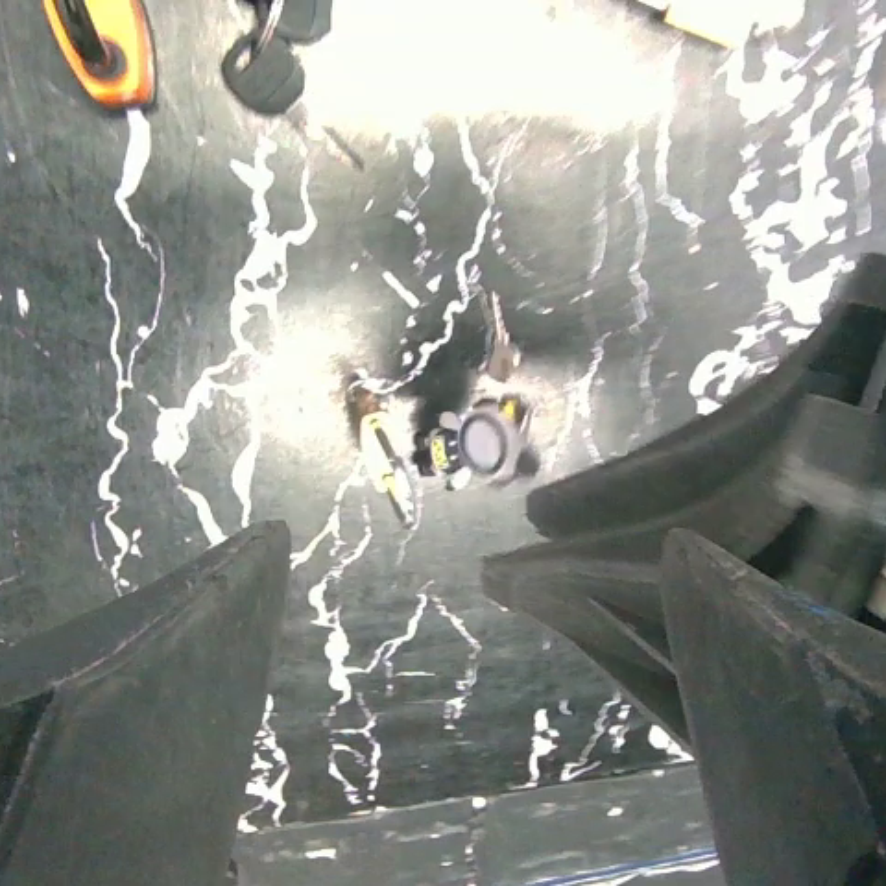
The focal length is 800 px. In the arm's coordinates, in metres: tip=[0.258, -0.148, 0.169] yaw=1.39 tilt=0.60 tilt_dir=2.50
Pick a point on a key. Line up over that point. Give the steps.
Key: pixel (261, 69)
Spot straight below the gripper: (348, 357)
Error right in the image ≈ -0.023 m
Error up in the image ≈ 0.096 m
Image right, in the arm's axes = (cos(yaw), sin(yaw)) = (cos(1.39), sin(1.39)) = (0.180, 0.984)
Image up, in the arm's axes = (-sin(yaw), cos(yaw)) = (-0.984, 0.180)
Move = error right · image right + error up · image up = -0.023 · (0.180, 0.984) + 0.096 · (-0.984, 0.180) = (-0.099, -0.005) m
Target = tip + move = (0.258, -0.148) + (-0.099, -0.005) = (0.159, -0.153) m
Length of the move = √((-0.099)² + (-0.005)²) = 0.099 m
Lined up to begin with (within 0.02 m)? 0.099 ≥ 0.02, so no
